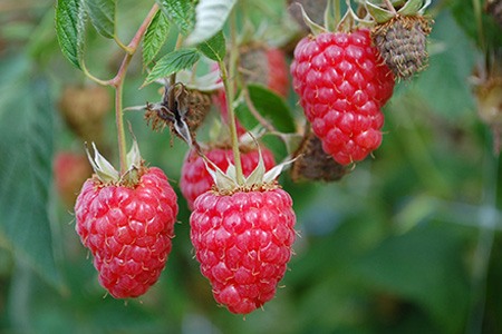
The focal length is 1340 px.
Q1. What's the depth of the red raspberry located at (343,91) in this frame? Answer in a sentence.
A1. Relative to the camera, the red raspberry located at (343,91) sits at a depth of 25 centimeters.

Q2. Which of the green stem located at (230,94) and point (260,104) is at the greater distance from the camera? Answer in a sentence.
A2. Between the green stem located at (230,94) and point (260,104), the object deeper in the scene is point (260,104).

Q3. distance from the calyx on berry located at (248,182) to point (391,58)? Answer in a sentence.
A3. The actual distance between the calyx on berry located at (248,182) and point (391,58) is close to 3 centimeters.

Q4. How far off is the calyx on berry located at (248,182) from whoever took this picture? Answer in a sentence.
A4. In this image, the depth of the calyx on berry located at (248,182) is roughly 25 centimeters.

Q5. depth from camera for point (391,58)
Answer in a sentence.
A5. From the look of it, point (391,58) is 24 centimeters from the camera.

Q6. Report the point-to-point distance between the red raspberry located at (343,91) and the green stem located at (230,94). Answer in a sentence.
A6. The straight-line distance between the red raspberry located at (343,91) and the green stem located at (230,94) is 2 centimeters.

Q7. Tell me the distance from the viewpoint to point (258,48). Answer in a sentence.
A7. Along the camera's viewing axis, point (258,48) is 31 centimeters out.

